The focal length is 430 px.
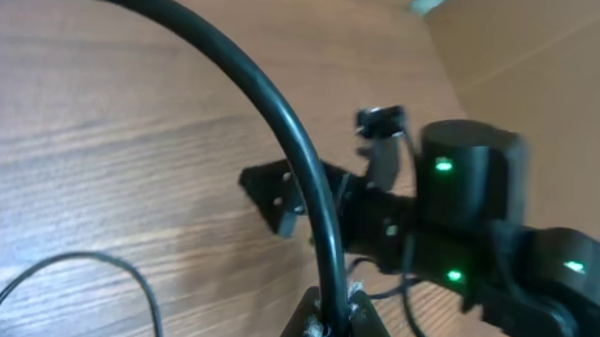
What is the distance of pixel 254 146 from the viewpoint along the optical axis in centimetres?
54.6

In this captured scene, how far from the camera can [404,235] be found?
320 millimetres

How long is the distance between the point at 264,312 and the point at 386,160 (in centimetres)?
22.7

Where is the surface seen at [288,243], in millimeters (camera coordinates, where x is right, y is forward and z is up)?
(-13, 526, -92)

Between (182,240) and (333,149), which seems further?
(333,149)

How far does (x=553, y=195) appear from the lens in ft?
2.705

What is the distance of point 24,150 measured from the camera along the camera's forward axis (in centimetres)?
39.3

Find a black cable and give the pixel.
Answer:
[296, 146]

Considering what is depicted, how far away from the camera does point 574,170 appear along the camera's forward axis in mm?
792

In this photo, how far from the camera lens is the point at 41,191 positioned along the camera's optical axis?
0.390 meters

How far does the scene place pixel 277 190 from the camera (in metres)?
0.357

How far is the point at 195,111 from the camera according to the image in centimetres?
51.3

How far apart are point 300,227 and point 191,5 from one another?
32.3 centimetres

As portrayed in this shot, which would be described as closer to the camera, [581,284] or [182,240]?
[581,284]

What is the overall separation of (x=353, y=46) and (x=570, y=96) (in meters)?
0.443

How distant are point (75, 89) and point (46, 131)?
0.054 meters

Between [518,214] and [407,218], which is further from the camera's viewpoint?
[407,218]

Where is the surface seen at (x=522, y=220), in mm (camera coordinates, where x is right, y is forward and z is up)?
(154, 281, -36)
